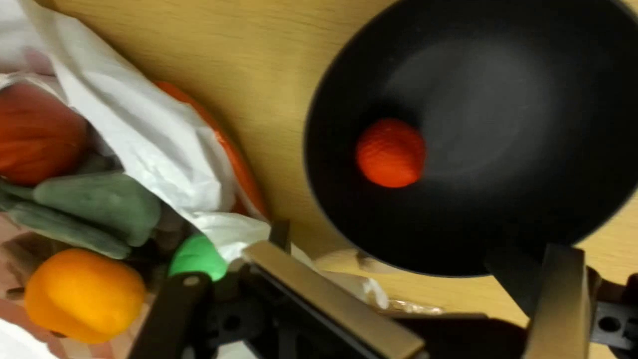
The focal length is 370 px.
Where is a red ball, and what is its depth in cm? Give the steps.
Location: (391, 153)
Endpoints: (355, 153), (425, 153)
Apparent size = 425 − 355 = 70 px
Physical size ≈ 4.3 cm
Distance = focal length × physical size / apparent size = 370 × 4.3 / 70 = 22.7 cm
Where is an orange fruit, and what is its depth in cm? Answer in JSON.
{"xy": [84, 296], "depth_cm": 23.7}
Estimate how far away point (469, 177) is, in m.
0.255
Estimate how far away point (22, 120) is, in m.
0.227
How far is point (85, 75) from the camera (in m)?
0.222
